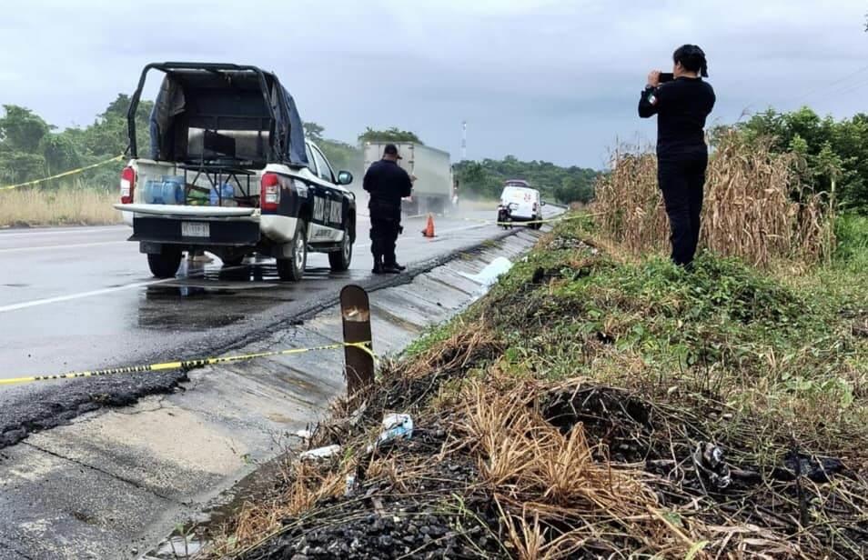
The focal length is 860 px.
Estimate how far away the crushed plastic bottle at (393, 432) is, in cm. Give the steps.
Opposite edges: (367, 447), (412, 432)
True size ≈ 20.3 cm
Apparent size = √((412 - 367)² + (447 - 432)²) = 47 px
Depth = focal length · true size / apparent size = 860 · 20.3 / 47 = 371.4 cm
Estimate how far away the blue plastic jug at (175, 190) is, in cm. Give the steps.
Opposite edges: (174, 175), (174, 204)
True size ≈ 35.5 cm
Apparent size = 204 - 175 = 29 px
Depth = focal length · true size / apparent size = 860 · 35.5 / 29 = 1052.8 cm
